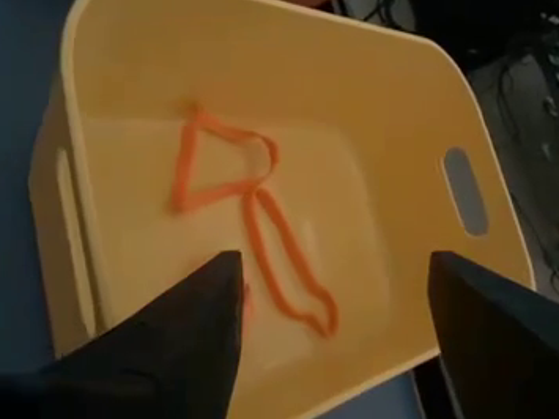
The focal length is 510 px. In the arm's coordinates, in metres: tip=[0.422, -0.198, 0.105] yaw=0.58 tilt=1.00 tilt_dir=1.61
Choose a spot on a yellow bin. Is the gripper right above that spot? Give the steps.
Yellow bin: pixel (339, 85)
Spot straight below the gripper: (131, 337)
Error right in the picture ≈ 0.071 m
Error up in the picture ≈ 0.122 m
Picture right, in the arm's axes = (cos(yaw), sin(yaw)) = (cos(0.58), sin(0.58)) = (0.836, 0.548)
Picture up, in the arm's axes = (-sin(yaw), cos(yaw)) = (-0.548, 0.836)
Move = error right × picture right + error up × picture up = 0.071 × (0.836, 0.548) + 0.122 × (-0.548, 0.836) = (-0.008, 0.141) m
New position = tip + move = (0.422, -0.198) + (-0.008, 0.141) = (0.414, -0.057) m
Distance to move = √((-0.008)² + 0.141²) = 0.141 m
Lined up (within 0.02 m)? 0.141 ≥ 0.02, so no
